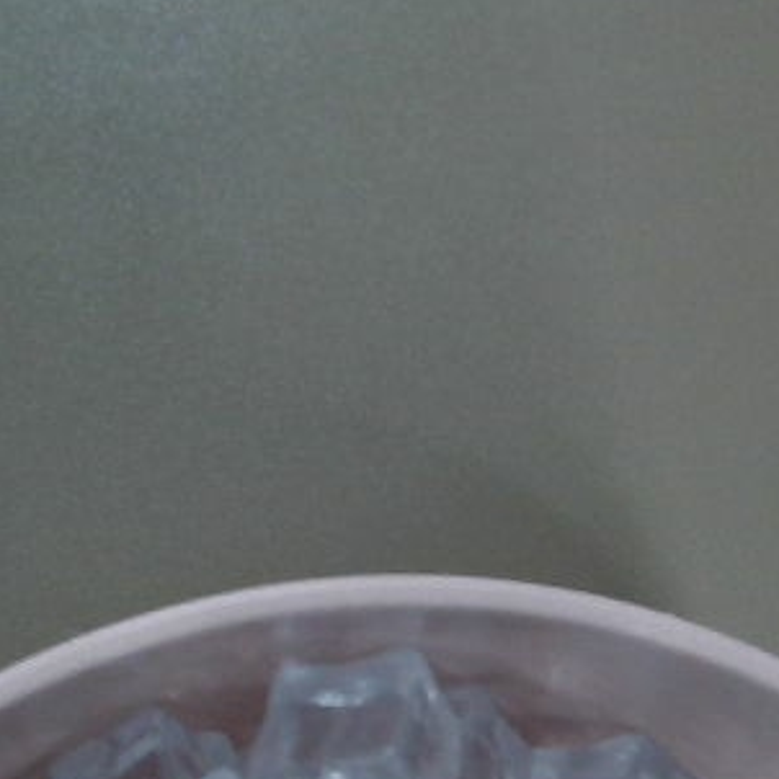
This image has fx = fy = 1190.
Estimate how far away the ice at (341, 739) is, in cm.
17.3
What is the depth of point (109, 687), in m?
0.144
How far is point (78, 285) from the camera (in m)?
0.228
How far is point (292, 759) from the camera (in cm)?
17.3
